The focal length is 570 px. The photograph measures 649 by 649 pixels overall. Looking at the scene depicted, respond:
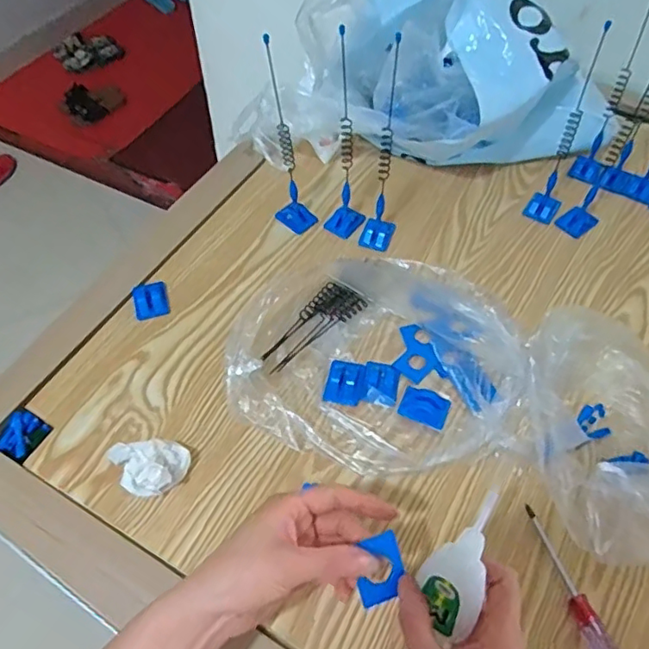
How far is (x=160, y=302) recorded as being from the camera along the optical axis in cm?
60.9

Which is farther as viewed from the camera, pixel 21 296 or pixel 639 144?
pixel 21 296

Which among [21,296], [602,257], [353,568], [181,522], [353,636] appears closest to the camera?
[353,568]

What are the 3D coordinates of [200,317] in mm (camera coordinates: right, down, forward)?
(-132, -7, 604)

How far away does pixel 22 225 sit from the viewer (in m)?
1.890

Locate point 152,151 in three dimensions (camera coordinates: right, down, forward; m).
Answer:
(-0.598, -0.601, 1.964)

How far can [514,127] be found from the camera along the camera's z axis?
0.707 metres

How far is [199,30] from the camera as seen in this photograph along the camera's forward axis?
1.278 meters

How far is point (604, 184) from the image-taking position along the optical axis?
2.388ft

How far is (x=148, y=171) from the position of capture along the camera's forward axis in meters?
1.971

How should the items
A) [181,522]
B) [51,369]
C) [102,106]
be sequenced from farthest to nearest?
[102,106], [51,369], [181,522]

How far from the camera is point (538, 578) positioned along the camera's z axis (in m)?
0.453

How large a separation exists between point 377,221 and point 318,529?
0.383 meters

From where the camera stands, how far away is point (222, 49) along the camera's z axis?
51.30 inches

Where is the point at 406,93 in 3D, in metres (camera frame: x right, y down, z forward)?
(0.104, -0.292, 0.718)

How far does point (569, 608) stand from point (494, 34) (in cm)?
58.6

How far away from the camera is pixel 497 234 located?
26.71 inches

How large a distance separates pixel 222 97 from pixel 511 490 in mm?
1192

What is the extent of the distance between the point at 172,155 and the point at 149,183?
12.6 centimetres

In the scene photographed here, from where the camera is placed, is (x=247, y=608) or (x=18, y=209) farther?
(x=18, y=209)

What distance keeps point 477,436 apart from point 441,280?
7.40 inches

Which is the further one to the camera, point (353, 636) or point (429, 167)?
point (429, 167)

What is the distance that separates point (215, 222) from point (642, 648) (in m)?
0.586
